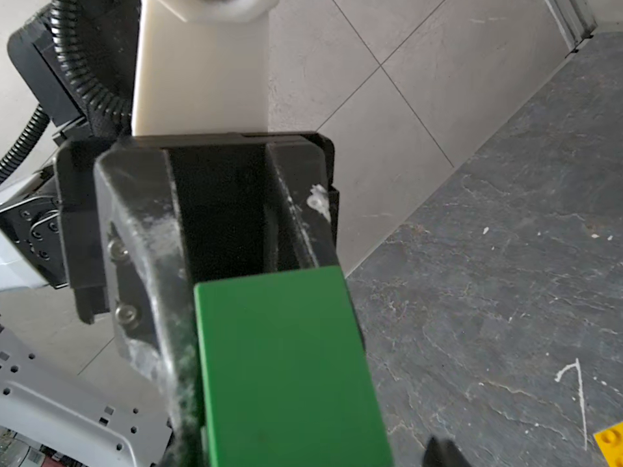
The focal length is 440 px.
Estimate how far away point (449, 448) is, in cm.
9.2
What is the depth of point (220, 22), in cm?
13.6
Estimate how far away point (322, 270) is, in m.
0.092
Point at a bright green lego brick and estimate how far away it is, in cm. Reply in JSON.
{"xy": [295, 426], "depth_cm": 7.6}
